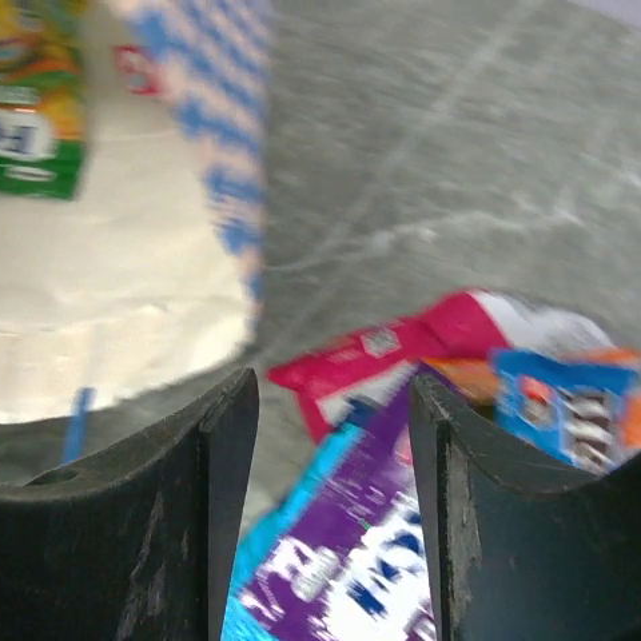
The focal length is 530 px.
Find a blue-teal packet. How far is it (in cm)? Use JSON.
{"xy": [561, 406], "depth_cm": 21.1}
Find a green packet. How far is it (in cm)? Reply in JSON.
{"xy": [0, 83], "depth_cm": 33.0}
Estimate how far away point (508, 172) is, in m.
0.39
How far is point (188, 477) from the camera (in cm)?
8.6
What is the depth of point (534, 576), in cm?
5.6
